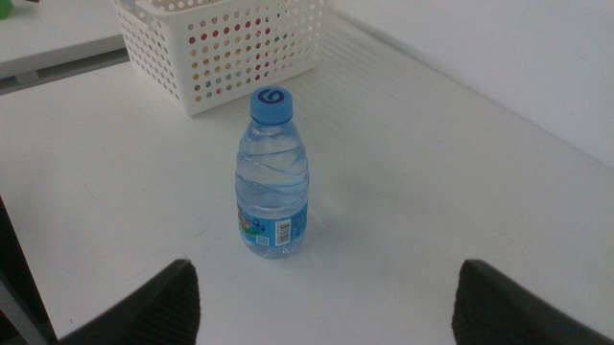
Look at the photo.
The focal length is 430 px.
Taking the bottle near (271, 177) as the reference, the dustbin near (230, 48) is farther away by 8.4 inches.
The camera sees the spot at (338, 283) at a depth of 15.9 inches.
Relative to the camera, the spot at (325, 55) sits at a depth of 29.0 inches.
The direct distance between the bottle near (271, 177) and the dustbin near (230, 48) works out to 10.8 inches.
